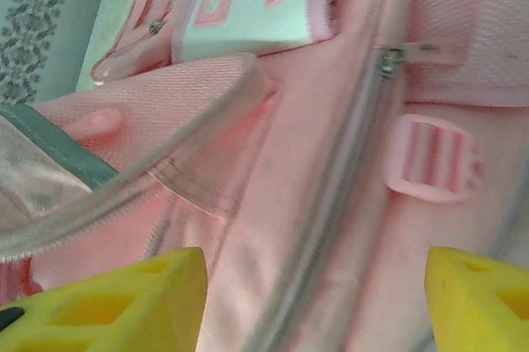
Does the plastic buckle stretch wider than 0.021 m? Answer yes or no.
Yes

